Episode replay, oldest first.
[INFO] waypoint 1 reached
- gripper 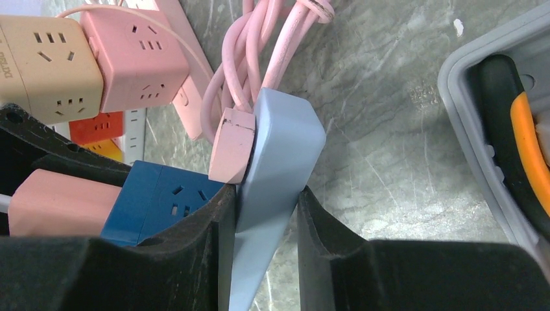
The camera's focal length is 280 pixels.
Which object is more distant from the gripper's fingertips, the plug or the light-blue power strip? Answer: plug
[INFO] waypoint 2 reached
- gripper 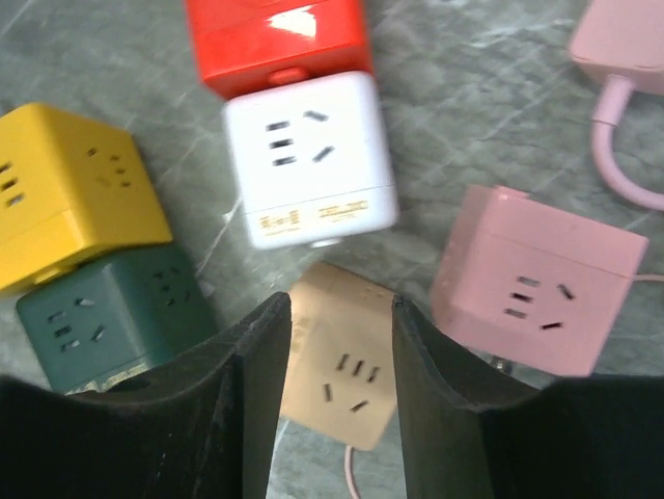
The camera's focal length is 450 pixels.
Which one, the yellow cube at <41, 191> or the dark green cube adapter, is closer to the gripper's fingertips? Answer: dark green cube adapter
